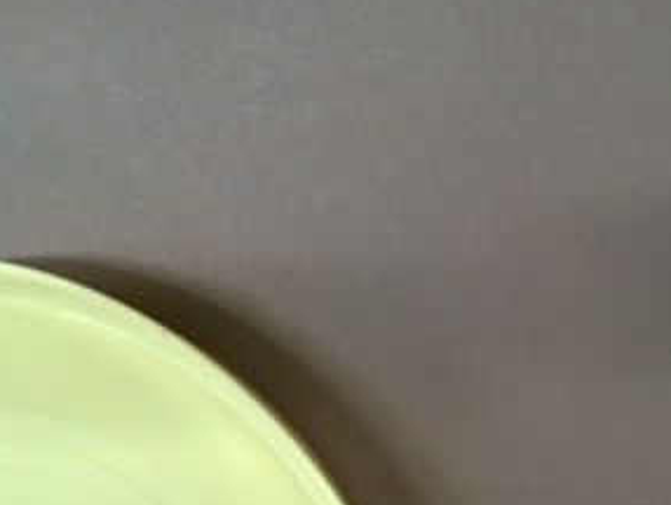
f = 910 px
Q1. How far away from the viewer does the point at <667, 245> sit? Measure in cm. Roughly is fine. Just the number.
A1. 15

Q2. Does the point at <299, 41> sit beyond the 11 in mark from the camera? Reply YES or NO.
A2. NO

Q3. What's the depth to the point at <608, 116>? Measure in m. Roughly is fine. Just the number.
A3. 0.15

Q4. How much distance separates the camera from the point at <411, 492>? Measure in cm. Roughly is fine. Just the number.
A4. 17

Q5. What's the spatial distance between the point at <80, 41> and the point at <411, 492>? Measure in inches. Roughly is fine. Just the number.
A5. 4

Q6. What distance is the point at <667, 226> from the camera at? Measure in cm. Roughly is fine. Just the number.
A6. 15

